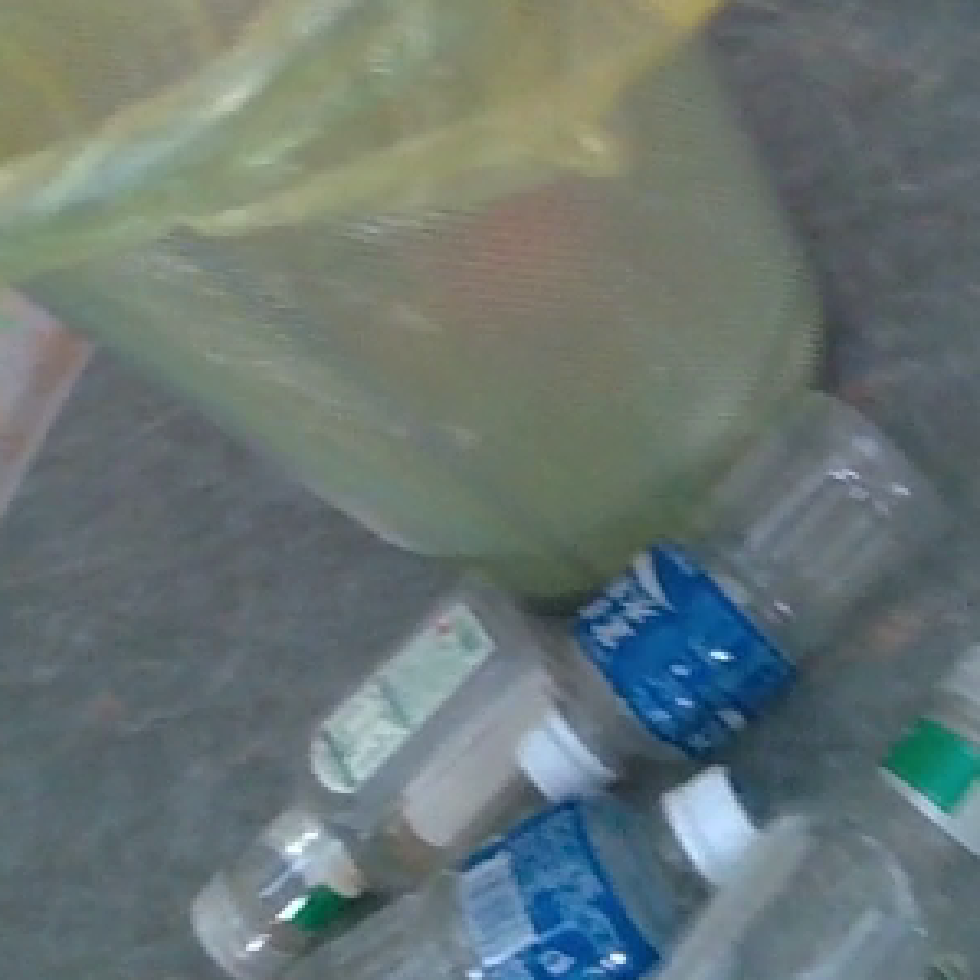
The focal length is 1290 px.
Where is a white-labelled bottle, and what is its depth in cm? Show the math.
Position in the image: (499, 709)
Endpoints: (211, 879), (925, 483)
Apparent span = √((925 - 211)² + (879 - 483)²) = 816 px
Actual span ≈ 29.2 cm
Depth = focal length · actual span / apparent span = 1290 · 29.2 / 816 = 46.2 cm
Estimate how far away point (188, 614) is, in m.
0.622
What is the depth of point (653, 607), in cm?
41.2
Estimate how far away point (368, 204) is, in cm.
30.6
